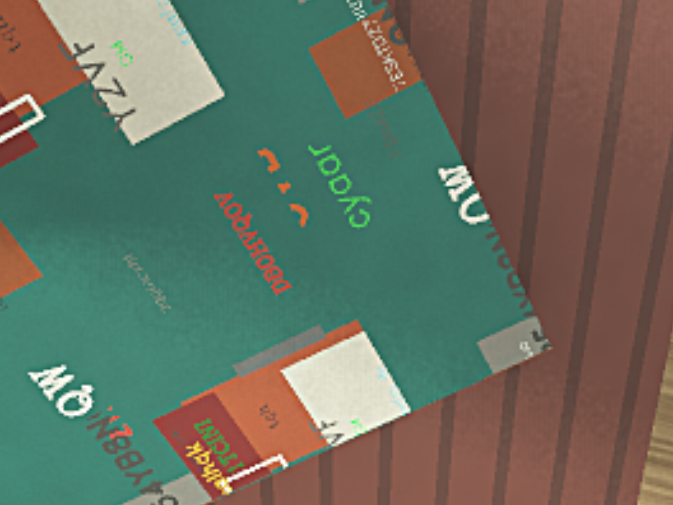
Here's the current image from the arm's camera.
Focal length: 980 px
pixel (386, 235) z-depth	18.6 cm
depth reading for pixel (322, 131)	17.6 cm
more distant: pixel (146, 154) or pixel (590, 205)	Pixel (590, 205)
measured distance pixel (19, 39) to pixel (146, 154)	2.8 cm
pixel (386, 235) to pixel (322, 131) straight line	2.4 cm
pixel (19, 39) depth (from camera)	16.5 cm
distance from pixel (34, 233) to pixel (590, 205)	11.0 cm
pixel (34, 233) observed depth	18.1 cm
